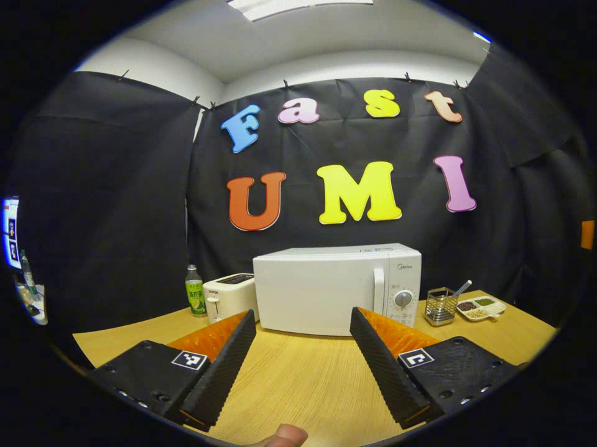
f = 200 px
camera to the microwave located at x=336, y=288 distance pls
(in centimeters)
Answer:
40.8
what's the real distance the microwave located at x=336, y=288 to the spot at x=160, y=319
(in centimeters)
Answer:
57.1
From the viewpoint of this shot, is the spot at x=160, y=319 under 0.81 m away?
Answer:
yes
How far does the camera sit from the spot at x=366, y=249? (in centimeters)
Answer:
51.5
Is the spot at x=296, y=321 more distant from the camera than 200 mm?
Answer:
yes
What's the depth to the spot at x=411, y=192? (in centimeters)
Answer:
71.1
